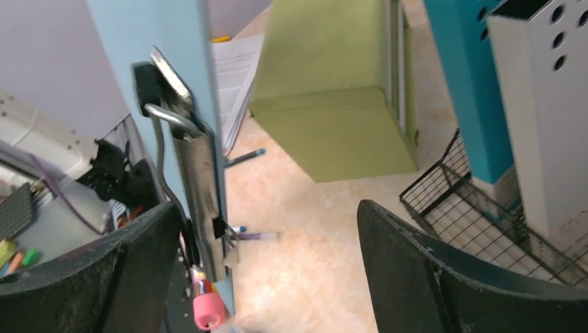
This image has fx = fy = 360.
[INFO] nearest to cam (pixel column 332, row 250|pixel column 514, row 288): pixel column 514, row 288
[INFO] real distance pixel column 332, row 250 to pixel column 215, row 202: 0.402 m
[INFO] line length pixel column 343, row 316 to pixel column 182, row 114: 0.410 m
